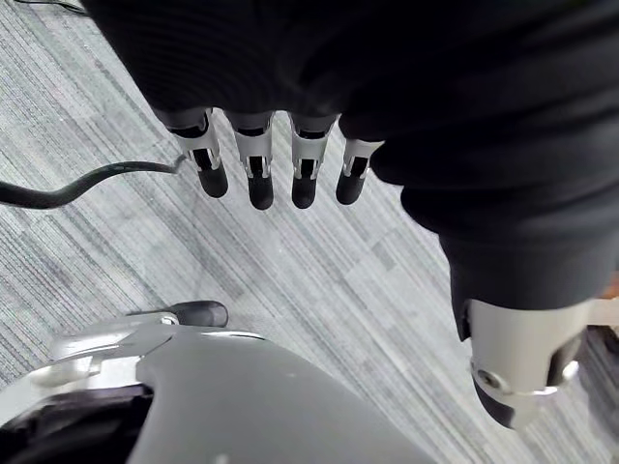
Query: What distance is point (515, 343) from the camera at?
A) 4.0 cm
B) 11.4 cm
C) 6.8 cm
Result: C
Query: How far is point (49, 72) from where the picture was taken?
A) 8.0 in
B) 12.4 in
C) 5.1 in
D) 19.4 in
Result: D
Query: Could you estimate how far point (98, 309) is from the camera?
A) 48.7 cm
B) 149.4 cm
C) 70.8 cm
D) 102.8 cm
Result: A
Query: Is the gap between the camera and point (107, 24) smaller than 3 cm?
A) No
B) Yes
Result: A
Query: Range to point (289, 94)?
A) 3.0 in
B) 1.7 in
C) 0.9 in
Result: A
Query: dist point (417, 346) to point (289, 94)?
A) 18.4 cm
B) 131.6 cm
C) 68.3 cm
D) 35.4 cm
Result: C
